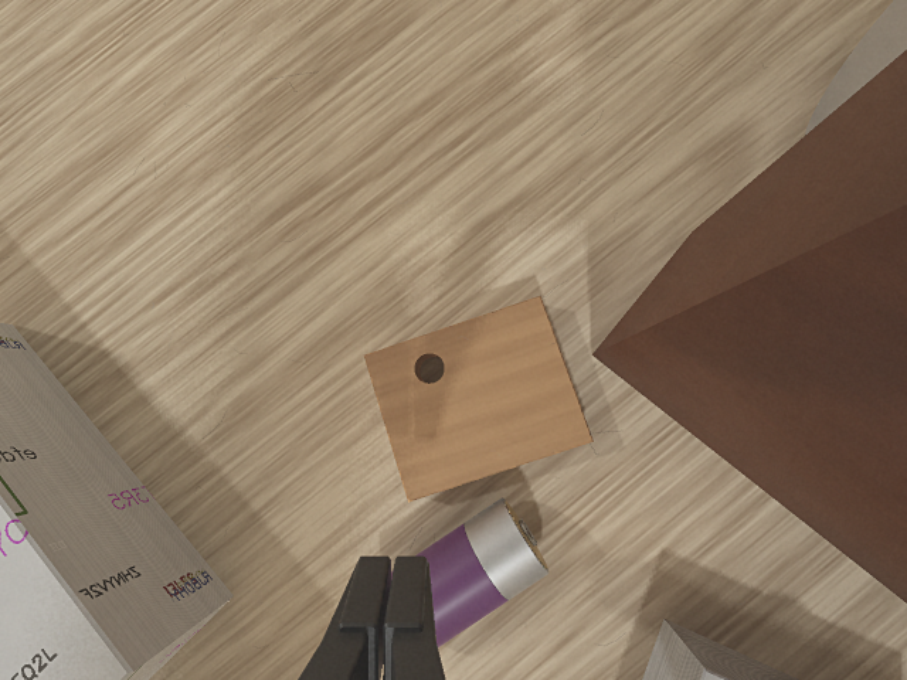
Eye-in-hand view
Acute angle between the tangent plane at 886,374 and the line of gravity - 0°
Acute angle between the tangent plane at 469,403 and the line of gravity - 90°
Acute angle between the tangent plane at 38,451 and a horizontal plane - 90°
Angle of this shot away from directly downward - 8°
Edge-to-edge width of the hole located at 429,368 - 1.0 centimetres
